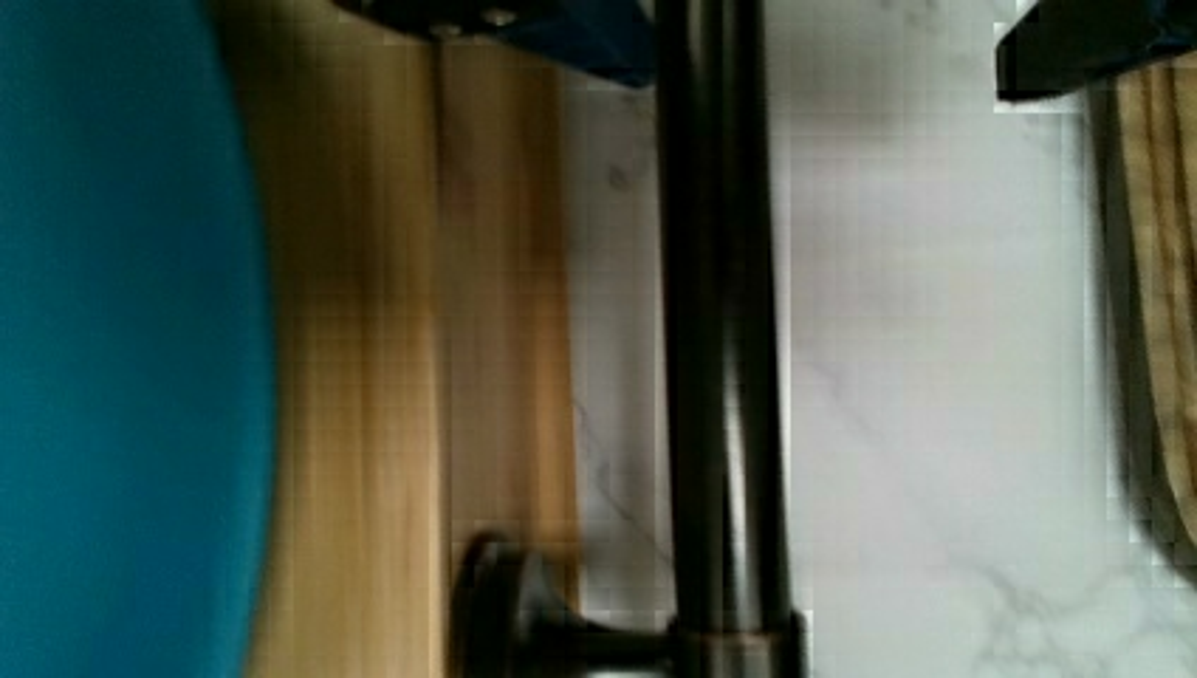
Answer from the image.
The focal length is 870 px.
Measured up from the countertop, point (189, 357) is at 14 centimetres.
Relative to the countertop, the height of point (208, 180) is 15 centimetres.
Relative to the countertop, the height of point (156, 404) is 14 centimetres.
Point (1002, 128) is 0 centimetres above the countertop.
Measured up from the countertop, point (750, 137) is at 9 centimetres.
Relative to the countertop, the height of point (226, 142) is 15 centimetres.
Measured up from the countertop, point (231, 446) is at 15 centimetres.
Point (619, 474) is 0 centimetres above the countertop.
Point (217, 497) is 15 centimetres above the countertop.
